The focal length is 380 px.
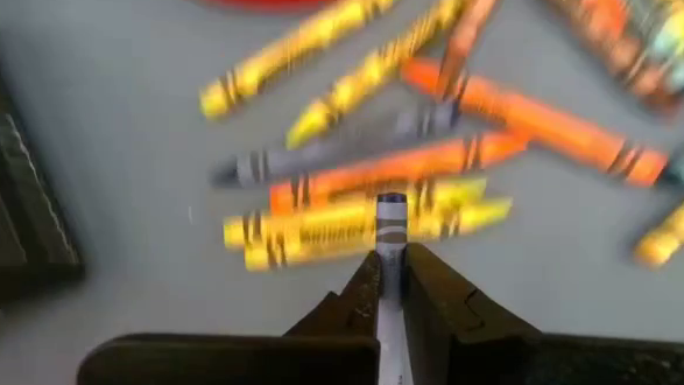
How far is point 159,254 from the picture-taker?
0.14 m

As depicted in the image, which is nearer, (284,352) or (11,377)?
(284,352)

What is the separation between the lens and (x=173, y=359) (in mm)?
35

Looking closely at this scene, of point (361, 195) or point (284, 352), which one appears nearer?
point (284, 352)

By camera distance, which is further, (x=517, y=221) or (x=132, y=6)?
(x=132, y=6)

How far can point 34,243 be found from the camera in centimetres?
11.9

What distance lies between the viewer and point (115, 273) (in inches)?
5.59

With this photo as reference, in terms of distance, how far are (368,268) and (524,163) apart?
0.258ft

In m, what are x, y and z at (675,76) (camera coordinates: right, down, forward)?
(0.112, -0.039, 0.127)

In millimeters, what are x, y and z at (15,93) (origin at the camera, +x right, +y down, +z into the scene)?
(-135, -41, 154)

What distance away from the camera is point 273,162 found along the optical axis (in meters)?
0.14

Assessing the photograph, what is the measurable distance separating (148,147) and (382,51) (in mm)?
96

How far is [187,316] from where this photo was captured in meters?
0.14

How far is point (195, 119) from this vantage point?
145mm

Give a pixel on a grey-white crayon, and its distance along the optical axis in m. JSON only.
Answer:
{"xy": [389, 221], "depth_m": 0.106}

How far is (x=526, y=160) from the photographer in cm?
13.2

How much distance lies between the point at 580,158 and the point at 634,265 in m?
0.04

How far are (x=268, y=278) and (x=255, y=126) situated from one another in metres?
0.06
